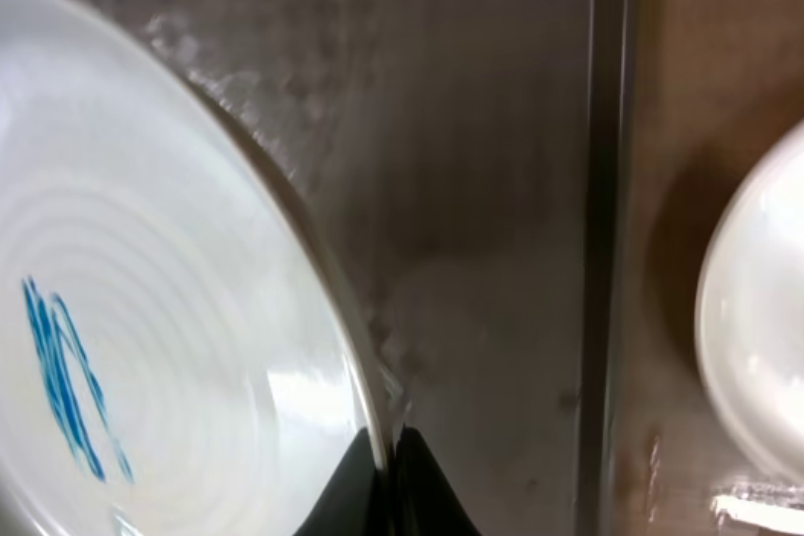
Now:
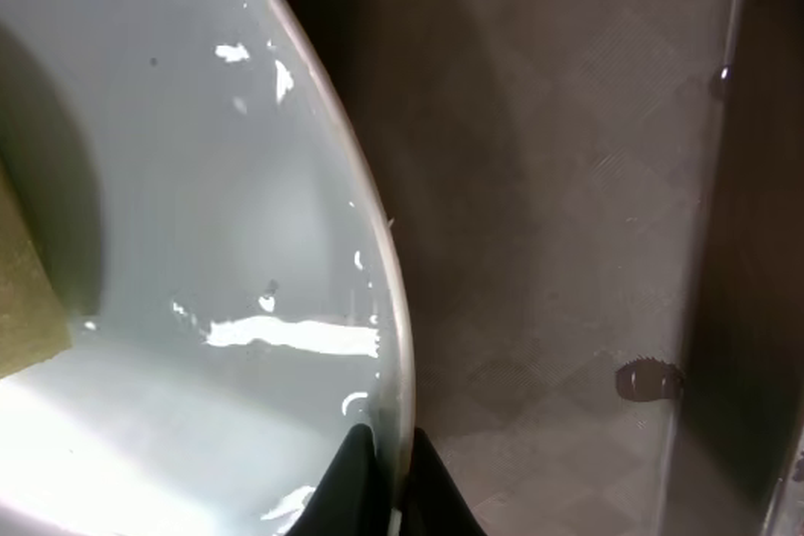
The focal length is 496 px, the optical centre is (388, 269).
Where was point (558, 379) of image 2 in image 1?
[537, 400]
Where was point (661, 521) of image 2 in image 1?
[578, 468]
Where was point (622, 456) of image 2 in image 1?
[561, 435]
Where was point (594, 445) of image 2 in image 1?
[551, 430]
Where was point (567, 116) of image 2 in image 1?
[540, 310]
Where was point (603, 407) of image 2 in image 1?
[554, 412]
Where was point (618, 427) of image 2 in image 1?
[560, 421]
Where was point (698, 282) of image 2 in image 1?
[582, 366]
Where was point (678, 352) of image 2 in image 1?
[578, 391]
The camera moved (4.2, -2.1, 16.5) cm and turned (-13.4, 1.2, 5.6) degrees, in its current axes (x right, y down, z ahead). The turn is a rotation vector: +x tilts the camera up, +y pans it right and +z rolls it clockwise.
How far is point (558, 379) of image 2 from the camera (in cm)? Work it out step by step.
Match in image 1: (537, 400)
Lens distortion: small
Corrected for the turn = (537, 400) rotated by (13.4, -1.2, -5.6) degrees = (528, 267)
Parallax in y = 267 - 379 = -112 px
Pixels from centre = 267 - 269 = -2 px
Depth = (focal length * move down - pixels from centre * move ahead) / parallax = (496 * (-2.1) - (-2) * 16.5) / (-112) = (-1041.6 - (-33)) / (-112) = -1008.6 / (-112) = 9.0 cm
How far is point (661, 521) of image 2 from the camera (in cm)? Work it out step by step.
Match in image 1: (578, 468)
Lens distortion: small
Corrected for the turn = (578, 468) rotated by (13.4, -1.2, -5.6) degrees = (567, 325)
Parallax in y = 325 - 521 = -196 px
Pixels from centre = 325 - 269 = 56 px
Depth = (focal length * move down - pixels from centre * move ahead) / parallax = (496 * (-2.1) - 56 * 16.5) / (-196) = (-1041.6 - 924) / (-196) = -1965.6 / (-196) = 10.0 cm
